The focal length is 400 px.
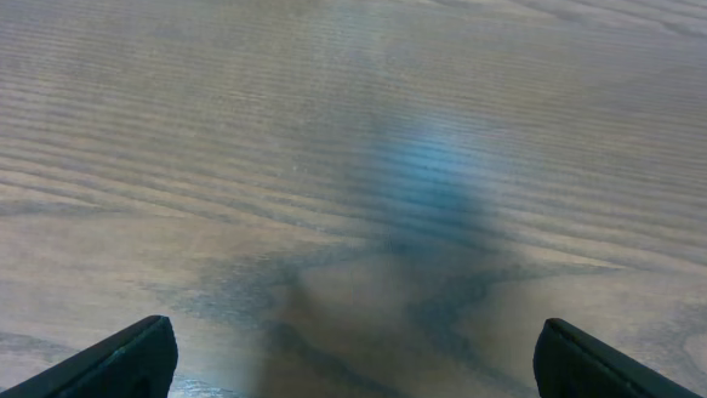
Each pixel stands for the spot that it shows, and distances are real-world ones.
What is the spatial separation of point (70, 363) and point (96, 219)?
151 millimetres

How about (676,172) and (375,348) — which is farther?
(676,172)

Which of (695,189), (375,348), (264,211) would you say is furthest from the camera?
(695,189)

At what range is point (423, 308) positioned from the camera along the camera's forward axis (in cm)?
18.5

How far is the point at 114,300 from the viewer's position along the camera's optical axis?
17.9 cm

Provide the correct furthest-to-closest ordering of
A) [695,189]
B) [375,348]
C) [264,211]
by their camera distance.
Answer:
[695,189] > [264,211] > [375,348]

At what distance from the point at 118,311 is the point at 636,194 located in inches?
10.74

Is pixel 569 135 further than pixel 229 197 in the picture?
Yes

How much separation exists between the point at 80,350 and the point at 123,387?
4.84 inches

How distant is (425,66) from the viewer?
0.250 metres

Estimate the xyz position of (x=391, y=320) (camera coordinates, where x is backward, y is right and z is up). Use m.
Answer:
(-0.182, 0.017, -0.056)

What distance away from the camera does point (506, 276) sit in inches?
7.64

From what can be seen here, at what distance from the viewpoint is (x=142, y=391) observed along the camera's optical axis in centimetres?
8.3

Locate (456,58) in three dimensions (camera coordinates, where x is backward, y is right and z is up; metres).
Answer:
(-0.254, 0.067, 0.091)

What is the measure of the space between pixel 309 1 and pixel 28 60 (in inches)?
6.97

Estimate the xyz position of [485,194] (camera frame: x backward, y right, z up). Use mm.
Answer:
(-213, 71, 2)

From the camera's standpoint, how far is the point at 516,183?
0.711ft

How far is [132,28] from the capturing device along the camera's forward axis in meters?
0.250

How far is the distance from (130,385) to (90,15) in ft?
0.873

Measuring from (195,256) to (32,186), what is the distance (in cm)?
9.6

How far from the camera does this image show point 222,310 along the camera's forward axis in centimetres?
18.0

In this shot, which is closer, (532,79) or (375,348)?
(375,348)

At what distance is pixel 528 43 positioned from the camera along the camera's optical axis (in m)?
0.264
